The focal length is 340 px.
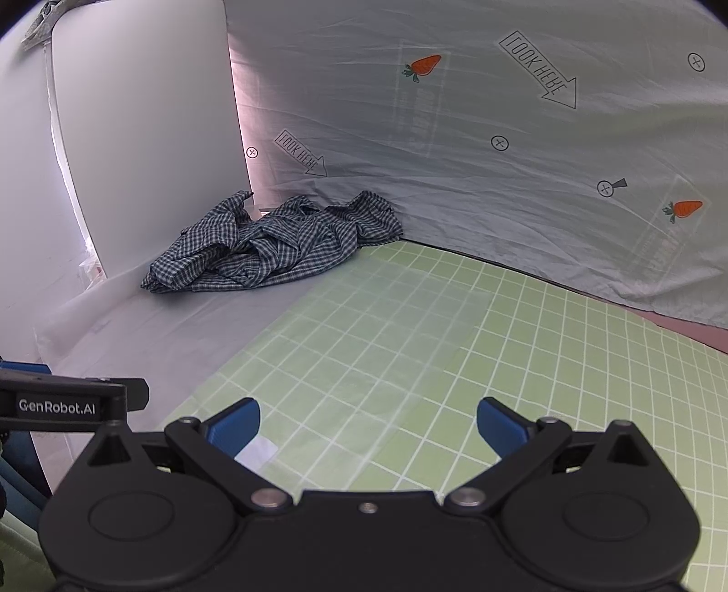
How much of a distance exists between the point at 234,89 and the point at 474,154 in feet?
1.715

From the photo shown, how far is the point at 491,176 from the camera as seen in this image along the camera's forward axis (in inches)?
20.08

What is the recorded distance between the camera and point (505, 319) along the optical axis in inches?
17.01

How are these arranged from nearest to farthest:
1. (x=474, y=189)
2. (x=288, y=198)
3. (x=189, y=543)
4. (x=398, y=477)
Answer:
(x=189, y=543)
(x=398, y=477)
(x=474, y=189)
(x=288, y=198)

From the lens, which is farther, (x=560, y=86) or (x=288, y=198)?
(x=288, y=198)

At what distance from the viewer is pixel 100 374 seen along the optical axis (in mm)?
378

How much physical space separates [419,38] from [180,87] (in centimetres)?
44.8

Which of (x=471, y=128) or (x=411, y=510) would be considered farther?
(x=471, y=128)

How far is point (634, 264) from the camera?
42.5cm

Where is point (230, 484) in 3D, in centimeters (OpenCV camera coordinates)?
(-2.8, 3.3, 5.8)

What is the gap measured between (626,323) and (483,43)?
0.476 meters

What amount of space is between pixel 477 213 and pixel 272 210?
1.512 ft

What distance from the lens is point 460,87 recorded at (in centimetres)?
42.9

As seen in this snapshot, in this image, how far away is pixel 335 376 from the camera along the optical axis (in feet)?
1.170

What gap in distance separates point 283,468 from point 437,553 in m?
0.260

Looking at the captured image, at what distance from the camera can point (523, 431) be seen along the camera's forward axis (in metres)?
0.087

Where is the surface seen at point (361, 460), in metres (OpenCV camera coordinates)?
(-0.008, 0.124, 0.277)

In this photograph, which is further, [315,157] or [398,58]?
[315,157]

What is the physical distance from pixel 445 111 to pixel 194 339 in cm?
52.5

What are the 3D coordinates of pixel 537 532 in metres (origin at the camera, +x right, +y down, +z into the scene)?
(0.027, 0.035, 0.043)

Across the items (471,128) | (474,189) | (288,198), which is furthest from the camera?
(288,198)

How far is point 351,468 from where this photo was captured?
271 millimetres

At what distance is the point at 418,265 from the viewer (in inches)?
21.43
